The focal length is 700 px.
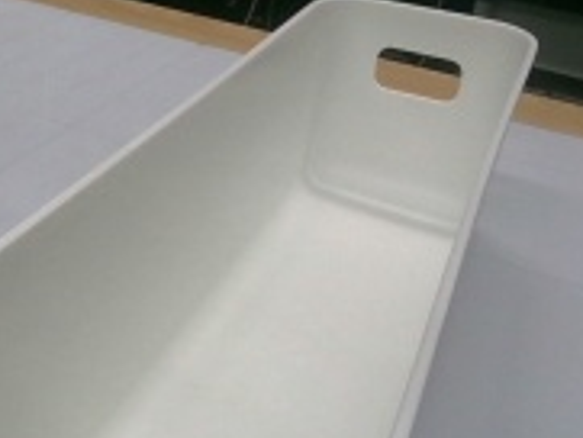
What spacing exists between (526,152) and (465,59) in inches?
5.08

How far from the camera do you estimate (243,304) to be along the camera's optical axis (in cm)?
28.6

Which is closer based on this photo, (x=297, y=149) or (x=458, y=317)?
(x=458, y=317)

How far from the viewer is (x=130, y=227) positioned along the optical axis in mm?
207

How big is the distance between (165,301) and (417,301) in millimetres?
110

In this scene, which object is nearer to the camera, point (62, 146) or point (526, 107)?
point (62, 146)

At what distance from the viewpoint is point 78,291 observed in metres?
0.19

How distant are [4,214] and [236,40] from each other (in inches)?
11.34

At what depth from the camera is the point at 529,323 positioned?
30.2 centimetres

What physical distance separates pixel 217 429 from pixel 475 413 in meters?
0.09

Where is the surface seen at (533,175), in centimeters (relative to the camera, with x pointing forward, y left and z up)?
(40.0, -13.5, 2.5)

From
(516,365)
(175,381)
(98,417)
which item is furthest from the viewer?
(516,365)

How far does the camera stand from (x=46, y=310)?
17.8 centimetres

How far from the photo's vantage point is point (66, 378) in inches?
7.76

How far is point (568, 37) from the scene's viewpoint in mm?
1672

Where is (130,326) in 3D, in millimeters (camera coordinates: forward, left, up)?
(225, 52, -34)

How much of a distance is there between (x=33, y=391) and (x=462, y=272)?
20.3cm

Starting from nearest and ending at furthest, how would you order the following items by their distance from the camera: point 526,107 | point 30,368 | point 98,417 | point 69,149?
point 30,368, point 98,417, point 69,149, point 526,107

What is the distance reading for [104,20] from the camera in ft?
1.74

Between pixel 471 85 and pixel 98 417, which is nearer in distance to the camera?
pixel 98 417

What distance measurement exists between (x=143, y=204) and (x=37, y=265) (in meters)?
0.05

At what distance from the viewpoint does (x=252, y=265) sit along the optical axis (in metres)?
0.30

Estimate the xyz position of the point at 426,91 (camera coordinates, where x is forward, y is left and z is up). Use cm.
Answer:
(49.5, -9.5, 9.0)
